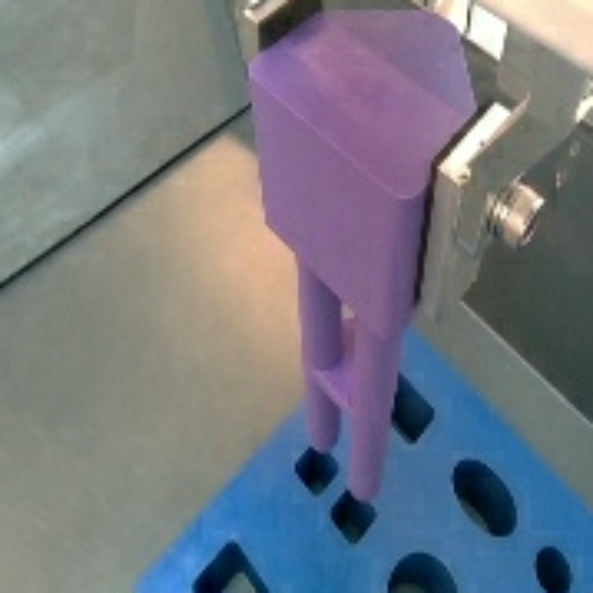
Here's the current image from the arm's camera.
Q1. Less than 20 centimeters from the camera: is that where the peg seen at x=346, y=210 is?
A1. yes

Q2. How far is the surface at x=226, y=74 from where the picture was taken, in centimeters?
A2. approximately 54.9 centimeters

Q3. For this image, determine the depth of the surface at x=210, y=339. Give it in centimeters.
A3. approximately 43.0 centimeters

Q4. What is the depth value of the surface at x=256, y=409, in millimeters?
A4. approximately 400 millimeters

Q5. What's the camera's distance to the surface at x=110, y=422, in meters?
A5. approximately 0.397 meters

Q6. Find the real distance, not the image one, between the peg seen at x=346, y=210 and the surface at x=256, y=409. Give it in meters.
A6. approximately 0.293 meters

